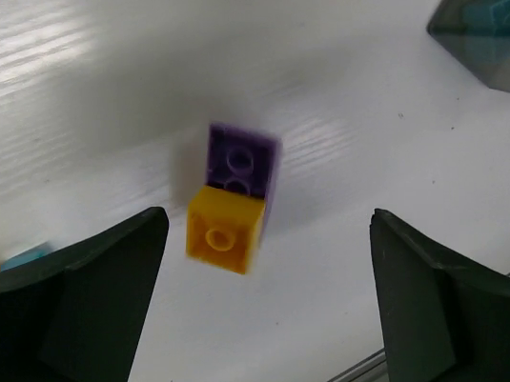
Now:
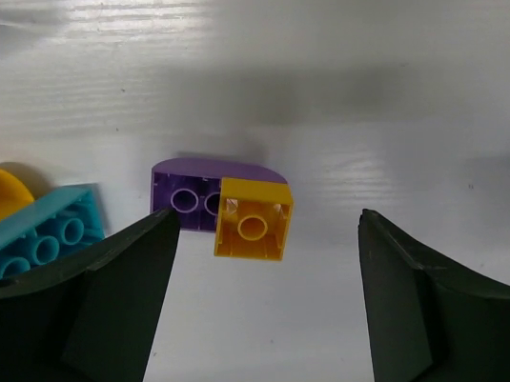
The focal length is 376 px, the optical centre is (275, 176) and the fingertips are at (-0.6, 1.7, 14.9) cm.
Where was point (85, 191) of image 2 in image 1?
[37, 253]
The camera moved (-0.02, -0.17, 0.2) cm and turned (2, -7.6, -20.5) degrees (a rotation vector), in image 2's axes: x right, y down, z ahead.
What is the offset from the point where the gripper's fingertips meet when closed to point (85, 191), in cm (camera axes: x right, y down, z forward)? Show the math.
In image 1: (37, 253)
Lens distortion: small
Corrected for the turn = (37, 253) rotated by (-2, 7.6, 20.5) degrees = (87, 186)
Disparity in y = 186 − 191 = -5 px, too small to triangulate
Depth ≈ 18.5 cm
Right of the camera = (x − centre x) × depth ÷ focal length = (85 − 275) × 18.5 ÷ 376 = -9.3 cm
Down from the camera = (y − centre y) × depth ÷ focal length = (191 − 176) × 18.5 ÷ 376 = 0.7 cm
Offset = (right, down, depth) − fingertips = (-9.3, 0.7, 18.5) − (-0.6, 1.7, 14.9) = (-8.7, -1.0, 3.6) cm
Would closing now pinch that exact spot? no
